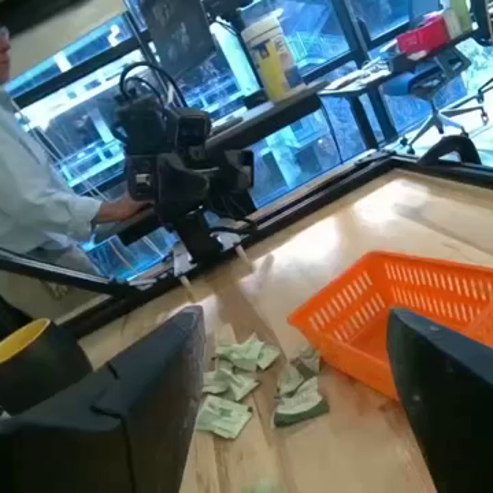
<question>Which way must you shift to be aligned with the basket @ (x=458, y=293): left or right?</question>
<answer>right</answer>
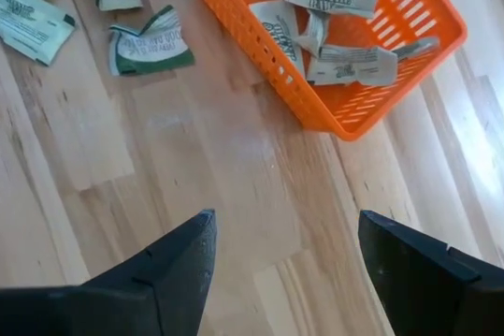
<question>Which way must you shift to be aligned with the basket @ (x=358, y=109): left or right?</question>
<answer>right</answer>
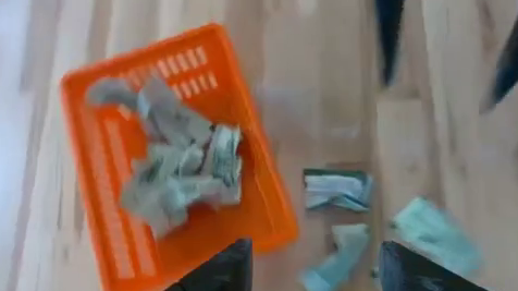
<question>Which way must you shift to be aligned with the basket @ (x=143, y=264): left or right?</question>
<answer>left</answer>
